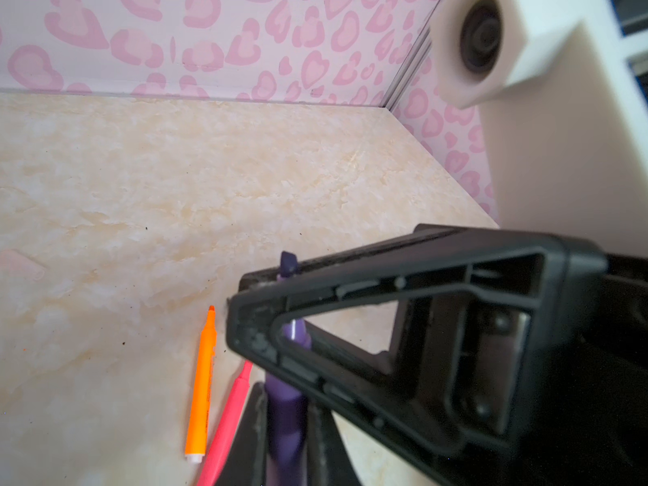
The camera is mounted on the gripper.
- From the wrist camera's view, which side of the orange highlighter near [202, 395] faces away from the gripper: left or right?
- Left.
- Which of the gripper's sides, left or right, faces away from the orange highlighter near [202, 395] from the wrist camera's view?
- Right.
